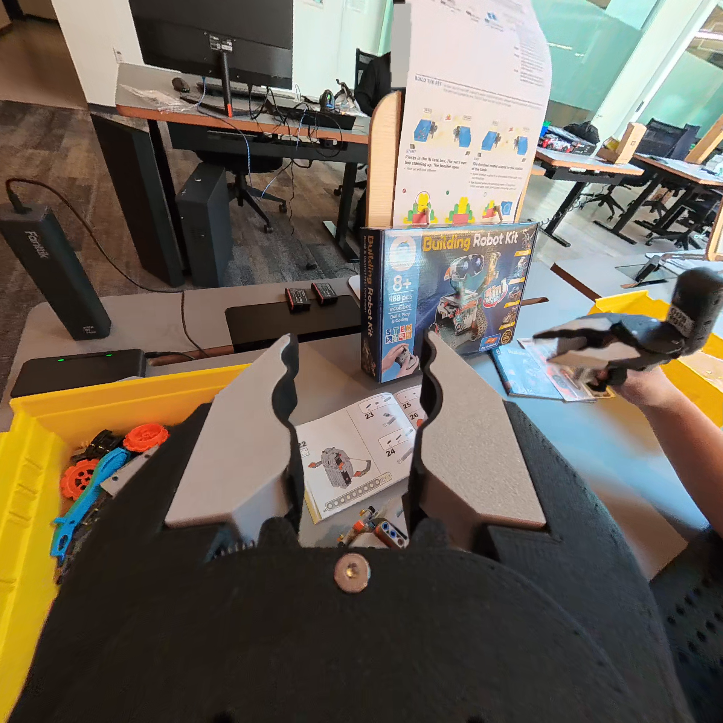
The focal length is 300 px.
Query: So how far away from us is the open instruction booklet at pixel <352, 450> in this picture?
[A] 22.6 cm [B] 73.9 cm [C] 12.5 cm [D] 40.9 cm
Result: [D]
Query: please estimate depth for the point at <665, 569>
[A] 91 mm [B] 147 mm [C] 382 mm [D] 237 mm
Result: [C]
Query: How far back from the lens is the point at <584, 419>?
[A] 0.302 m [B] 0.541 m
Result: [B]
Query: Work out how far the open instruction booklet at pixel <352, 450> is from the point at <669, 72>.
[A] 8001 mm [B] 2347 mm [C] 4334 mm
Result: [A]
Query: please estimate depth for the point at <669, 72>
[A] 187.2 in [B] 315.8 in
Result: [A]
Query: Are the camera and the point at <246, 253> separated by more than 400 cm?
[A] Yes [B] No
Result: [B]
